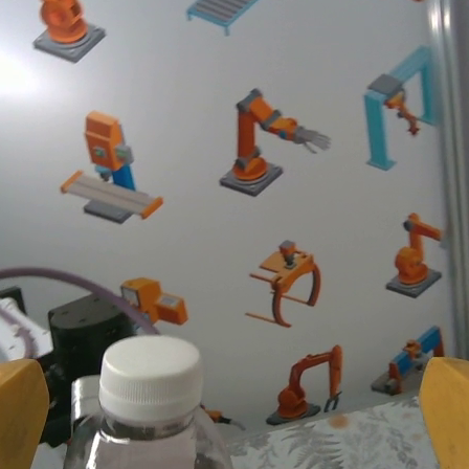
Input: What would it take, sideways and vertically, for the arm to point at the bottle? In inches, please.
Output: 2in left / 5in down.
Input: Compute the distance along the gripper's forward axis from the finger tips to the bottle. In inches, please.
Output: 3in.
